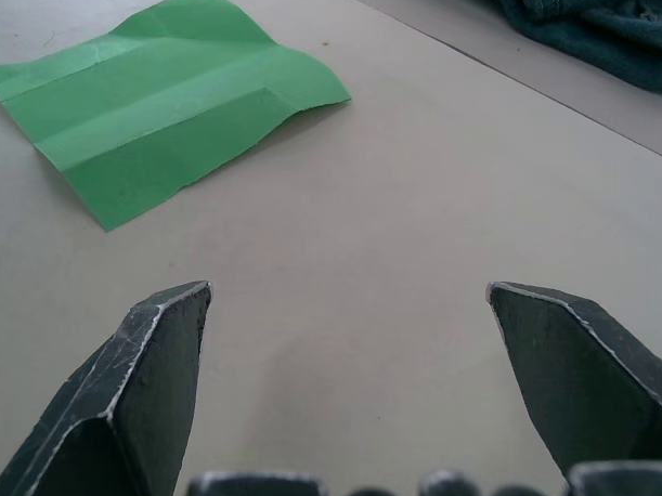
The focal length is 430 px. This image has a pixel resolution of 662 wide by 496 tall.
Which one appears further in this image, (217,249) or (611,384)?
(217,249)

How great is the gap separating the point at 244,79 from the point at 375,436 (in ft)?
0.608

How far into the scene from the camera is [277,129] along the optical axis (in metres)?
0.210

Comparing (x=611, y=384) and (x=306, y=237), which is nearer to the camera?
(x=611, y=384)

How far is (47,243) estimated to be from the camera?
0.540ft

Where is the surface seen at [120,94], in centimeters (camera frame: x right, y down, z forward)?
(-11.0, -8.0, 21.8)

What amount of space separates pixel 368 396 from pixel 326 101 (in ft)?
0.492

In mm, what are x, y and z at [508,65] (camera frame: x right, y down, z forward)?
(108, -111, 256)

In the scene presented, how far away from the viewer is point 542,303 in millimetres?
81

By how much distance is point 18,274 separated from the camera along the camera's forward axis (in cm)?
15.5

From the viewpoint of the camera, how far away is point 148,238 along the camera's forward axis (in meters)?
0.168

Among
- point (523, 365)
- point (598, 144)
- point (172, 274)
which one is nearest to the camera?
point (523, 365)

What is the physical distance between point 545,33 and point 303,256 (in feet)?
0.781

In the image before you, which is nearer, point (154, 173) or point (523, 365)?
point (523, 365)

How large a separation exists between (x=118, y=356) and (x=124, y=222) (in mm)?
124

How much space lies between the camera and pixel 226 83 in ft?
0.725

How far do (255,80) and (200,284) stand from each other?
15.5 centimetres

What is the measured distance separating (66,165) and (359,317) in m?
0.144

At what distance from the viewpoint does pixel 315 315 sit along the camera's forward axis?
0.146m

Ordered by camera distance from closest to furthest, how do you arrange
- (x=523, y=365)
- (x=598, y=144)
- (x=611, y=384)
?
(x=611, y=384) < (x=523, y=365) < (x=598, y=144)

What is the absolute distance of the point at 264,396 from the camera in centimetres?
12.5

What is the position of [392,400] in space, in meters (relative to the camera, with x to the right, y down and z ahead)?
(0.019, 0.046, 0.128)

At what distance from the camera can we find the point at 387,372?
133 mm
